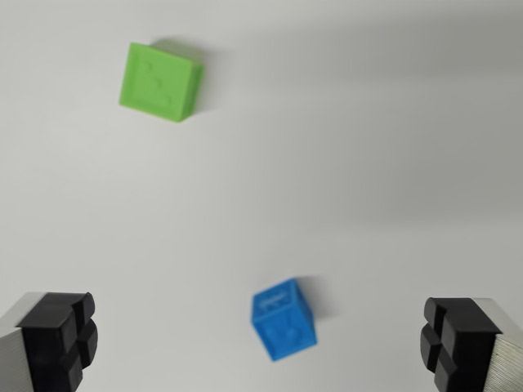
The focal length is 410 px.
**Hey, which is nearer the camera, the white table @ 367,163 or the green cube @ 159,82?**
The green cube is in front.

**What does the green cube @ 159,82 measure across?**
Looks like 0.067 meters.

